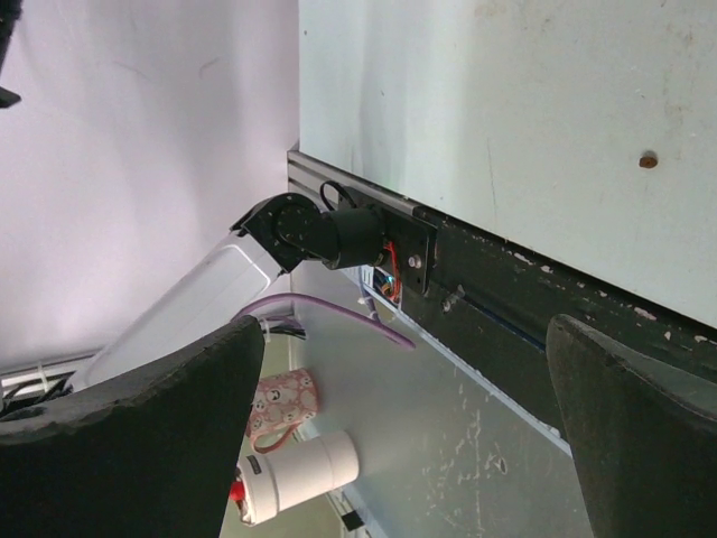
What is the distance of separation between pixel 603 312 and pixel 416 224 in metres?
0.211

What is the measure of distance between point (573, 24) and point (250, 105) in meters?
0.541

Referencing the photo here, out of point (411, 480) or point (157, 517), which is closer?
point (157, 517)

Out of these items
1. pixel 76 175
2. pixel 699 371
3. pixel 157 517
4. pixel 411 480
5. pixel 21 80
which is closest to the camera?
pixel 157 517

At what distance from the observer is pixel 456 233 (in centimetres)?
42.0

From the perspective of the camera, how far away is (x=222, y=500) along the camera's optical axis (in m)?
0.121

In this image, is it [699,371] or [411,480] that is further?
[411,480]

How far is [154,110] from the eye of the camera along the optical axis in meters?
0.683

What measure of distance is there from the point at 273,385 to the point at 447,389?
15.77 inches

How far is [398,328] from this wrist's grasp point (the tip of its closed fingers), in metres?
0.396

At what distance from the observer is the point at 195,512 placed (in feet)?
0.350

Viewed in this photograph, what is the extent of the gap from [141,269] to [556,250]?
62.7cm

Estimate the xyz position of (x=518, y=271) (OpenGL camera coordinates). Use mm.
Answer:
(122, -2, -358)

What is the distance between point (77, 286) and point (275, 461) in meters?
0.374

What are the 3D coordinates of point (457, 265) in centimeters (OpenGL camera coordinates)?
(8.9, 0.3, -42.4)

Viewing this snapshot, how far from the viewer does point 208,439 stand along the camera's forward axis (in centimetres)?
11.3

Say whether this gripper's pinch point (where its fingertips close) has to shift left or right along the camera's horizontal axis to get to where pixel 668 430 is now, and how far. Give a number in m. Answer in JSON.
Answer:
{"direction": "right", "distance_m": 0.038}

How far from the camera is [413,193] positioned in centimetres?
47.5

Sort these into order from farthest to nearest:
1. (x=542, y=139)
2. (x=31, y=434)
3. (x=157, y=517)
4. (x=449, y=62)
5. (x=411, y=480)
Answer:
1. (x=411, y=480)
2. (x=449, y=62)
3. (x=542, y=139)
4. (x=157, y=517)
5. (x=31, y=434)

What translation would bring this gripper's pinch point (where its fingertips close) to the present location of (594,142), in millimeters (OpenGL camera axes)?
(133, 97, -138)

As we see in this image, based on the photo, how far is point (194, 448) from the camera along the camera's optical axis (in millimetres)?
107

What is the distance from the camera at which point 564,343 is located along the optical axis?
0.128 meters

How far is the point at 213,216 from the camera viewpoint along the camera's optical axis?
77.0 centimetres

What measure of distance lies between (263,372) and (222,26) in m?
0.578

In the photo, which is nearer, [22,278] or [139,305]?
[22,278]

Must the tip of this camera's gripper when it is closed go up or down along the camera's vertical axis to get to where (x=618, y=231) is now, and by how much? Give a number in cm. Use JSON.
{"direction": "up", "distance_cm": 4.1}

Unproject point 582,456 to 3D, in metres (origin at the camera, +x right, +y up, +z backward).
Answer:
(0.056, -0.047, -0.116)
